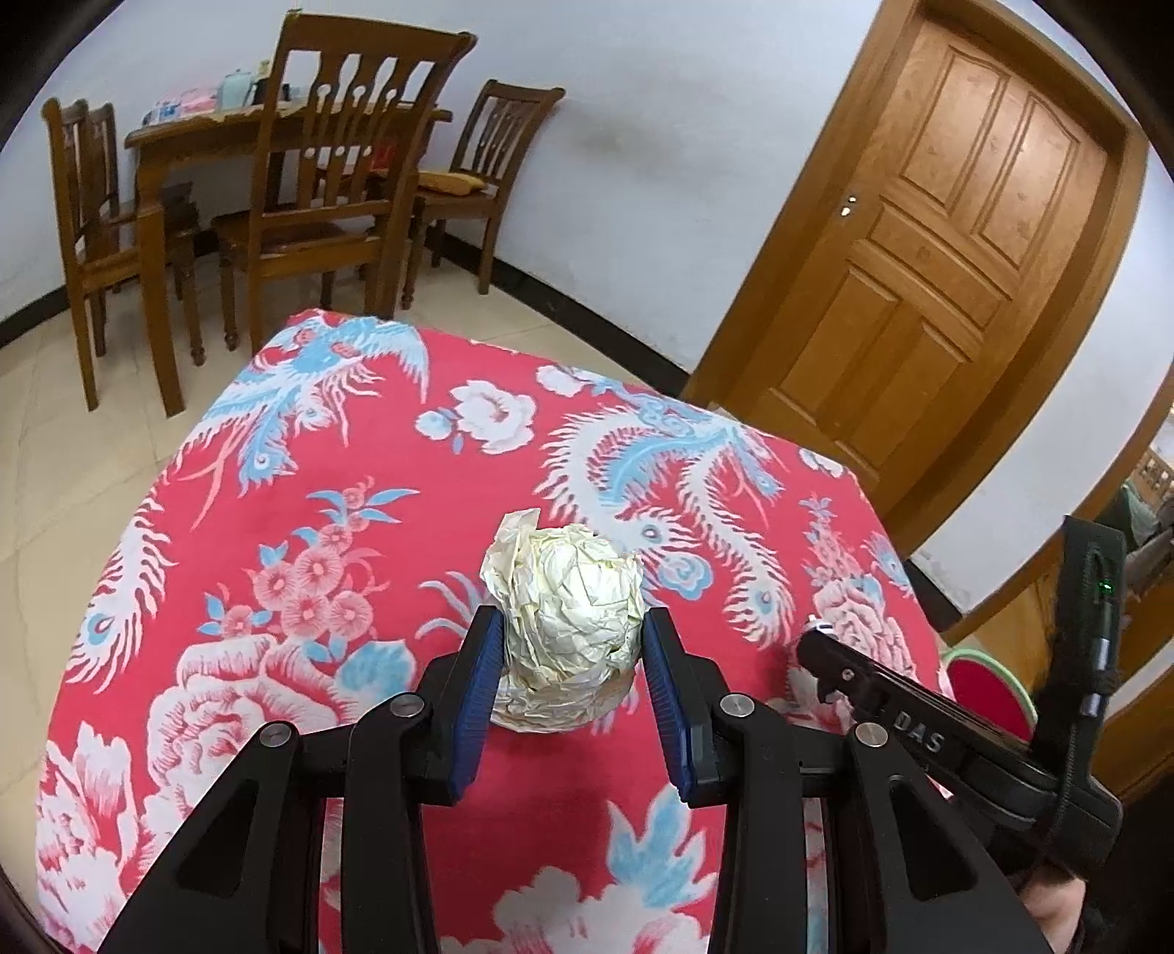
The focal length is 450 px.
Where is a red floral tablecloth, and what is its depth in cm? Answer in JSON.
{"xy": [294, 529], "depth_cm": 18.4}
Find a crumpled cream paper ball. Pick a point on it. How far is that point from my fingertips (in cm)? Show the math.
Where the fingertips would meet: at (576, 620), depth ≈ 13.1 cm
Crumpled cream paper ball: at (566, 624), depth ≈ 10.4 cm
Ahead = object depth - fingertip depth = 10.4 - 13.1 = -2.7 cm
Right of the fingertips ≈ -0.2 cm
Down from the fingertips ≈ -0.6 cm
Total distance = √(ahead² + right² + down²) = √((-2.7)² + (-0.2)² + (-0.6)²) = 2.8 cm
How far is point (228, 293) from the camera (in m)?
0.908
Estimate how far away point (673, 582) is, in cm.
24.6
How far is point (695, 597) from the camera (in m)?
0.243
